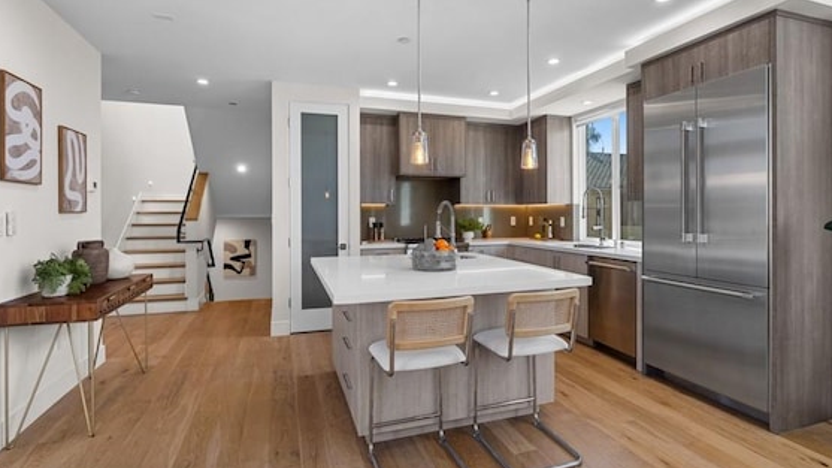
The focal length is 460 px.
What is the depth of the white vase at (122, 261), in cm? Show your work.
Edges: (116, 247), (116, 279)
True size ≈ 24.2 cm
Apparent size = 279 − 247 = 32 px
Distance from the camera = focal length × true size / apparent size = 460 × 24.2 / 32 = 347.9 cm
